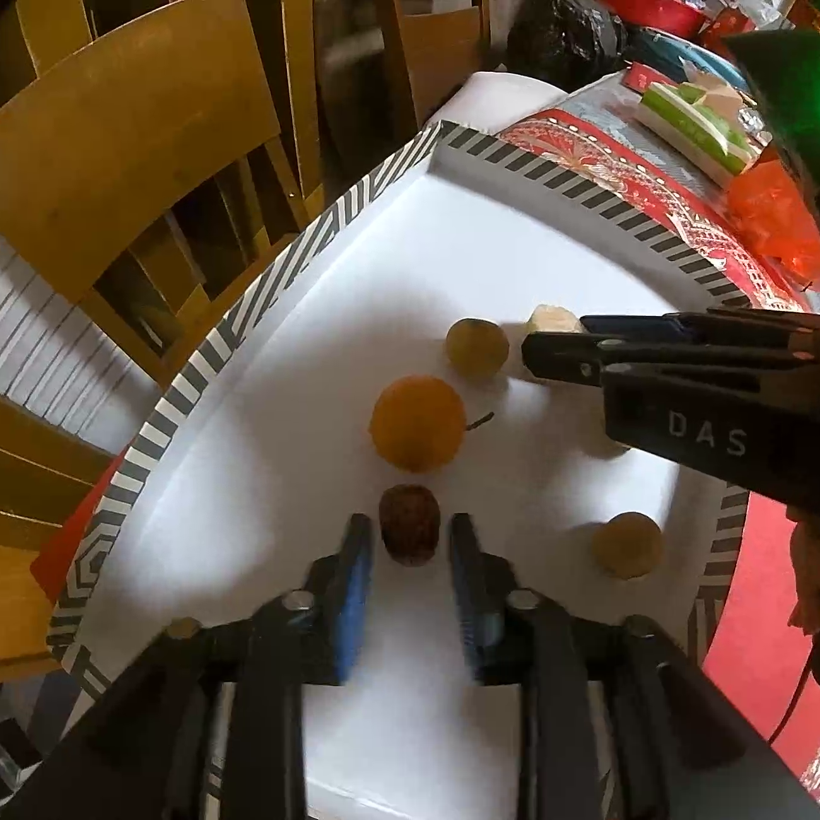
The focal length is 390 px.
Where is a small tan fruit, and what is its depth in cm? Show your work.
Location: (477, 347)
Edges: (447, 331), (502, 365)
Apparent size = √((502 − 447)² + (365 − 331)²) = 65 px
Physical size ≈ 2.6 cm
Distance = focal length × physical size / apparent size = 390 × 2.6 / 65 = 15.6 cm
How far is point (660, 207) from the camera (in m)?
0.237
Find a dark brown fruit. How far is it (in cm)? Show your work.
Location: (409, 522)
Edges: (380, 525), (440, 525)
Apparent size = 440 − 380 = 60 px
Physical size ≈ 1.9 cm
Distance = focal length × physical size / apparent size = 390 × 1.9 / 60 = 12.3 cm
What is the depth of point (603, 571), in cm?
14.2
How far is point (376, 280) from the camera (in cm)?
17.8
